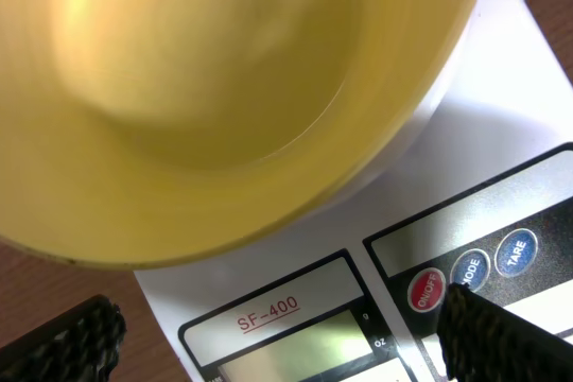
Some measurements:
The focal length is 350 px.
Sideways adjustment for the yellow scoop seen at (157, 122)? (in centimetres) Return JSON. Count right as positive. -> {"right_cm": -3.5}
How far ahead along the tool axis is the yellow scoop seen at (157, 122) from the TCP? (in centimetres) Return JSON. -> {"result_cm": 2.8}
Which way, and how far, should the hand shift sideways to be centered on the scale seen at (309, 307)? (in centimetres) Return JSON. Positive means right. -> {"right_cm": 1.1}
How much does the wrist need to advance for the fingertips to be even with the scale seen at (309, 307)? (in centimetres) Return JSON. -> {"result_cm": 1.7}
